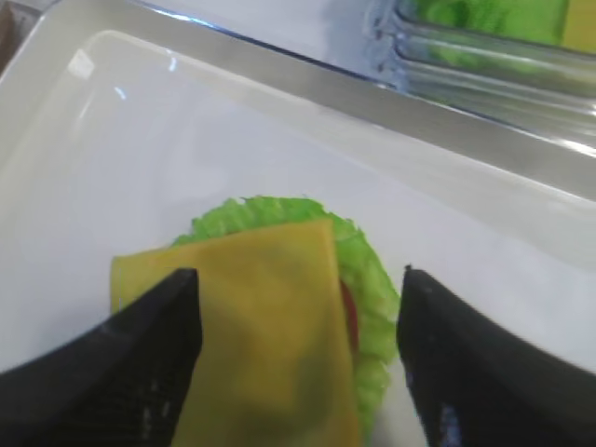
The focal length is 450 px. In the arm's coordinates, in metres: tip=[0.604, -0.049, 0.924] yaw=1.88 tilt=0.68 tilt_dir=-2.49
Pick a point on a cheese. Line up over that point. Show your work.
Cheese: at (272, 384)
Going straight down, the gripper lands at: (330, 308)
Gap right in the picture ≈ -0.022 m
Gap up in the picture ≈ -0.026 m
Picture right, in the arm's axes = (cos(yaw), sin(yaw)) = (cos(1.88), sin(1.88)) = (-0.304, 0.953)
Picture up, in the arm's axes = (-sin(yaw), cos(yaw)) = (-0.953, -0.304)
Move = gap right × picture right + gap up × picture up = -0.022 × (-0.304, 0.953) + (-0.026) × (-0.953, -0.304) = (0.031, -0.013) m
Target = tip + move = (0.604, -0.049) + (0.031, -0.013) = (0.635, -0.062) m
Length of the move = √(0.031² + (-0.013)²) = 0.034 m
Lined up before the move (within 0.02 m)? 0.034 ≥ 0.02, so no
